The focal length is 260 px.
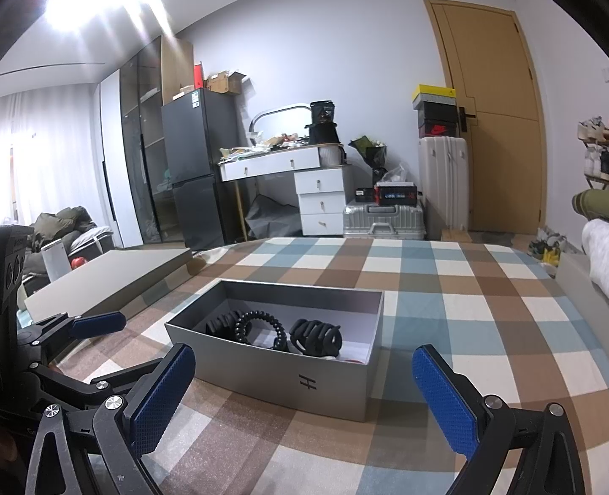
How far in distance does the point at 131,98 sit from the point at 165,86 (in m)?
0.636

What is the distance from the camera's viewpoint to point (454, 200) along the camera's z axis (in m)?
1.419

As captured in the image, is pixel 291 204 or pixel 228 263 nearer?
pixel 228 263

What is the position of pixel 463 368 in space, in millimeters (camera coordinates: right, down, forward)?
(149, 109, 189)

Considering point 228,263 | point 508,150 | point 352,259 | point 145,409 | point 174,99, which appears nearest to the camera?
point 145,409

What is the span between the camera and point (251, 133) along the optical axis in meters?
1.997

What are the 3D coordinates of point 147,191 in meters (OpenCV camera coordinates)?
(-1.676, -0.630, 2.388)

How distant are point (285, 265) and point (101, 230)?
67.21 inches

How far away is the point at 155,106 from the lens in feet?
6.586

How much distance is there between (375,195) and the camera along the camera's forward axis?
1.548 meters

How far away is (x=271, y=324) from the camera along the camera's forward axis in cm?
25.8

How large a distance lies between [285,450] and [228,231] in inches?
85.06

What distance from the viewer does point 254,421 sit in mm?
172

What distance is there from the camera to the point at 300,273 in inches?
17.38

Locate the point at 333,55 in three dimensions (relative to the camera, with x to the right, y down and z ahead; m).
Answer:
(0.238, -1.640, 1.768)

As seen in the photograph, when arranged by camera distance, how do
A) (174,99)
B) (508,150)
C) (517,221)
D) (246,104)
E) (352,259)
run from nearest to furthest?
(352,259) < (508,150) < (517,221) < (174,99) < (246,104)

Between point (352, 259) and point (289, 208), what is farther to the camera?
point (289, 208)

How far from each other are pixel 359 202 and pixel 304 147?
0.544 m

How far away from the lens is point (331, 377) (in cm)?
15.4

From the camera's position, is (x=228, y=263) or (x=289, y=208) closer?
(x=228, y=263)

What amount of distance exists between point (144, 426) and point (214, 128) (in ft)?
7.525

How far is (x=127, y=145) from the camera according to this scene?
7.398 ft

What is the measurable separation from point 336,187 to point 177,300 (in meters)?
1.474
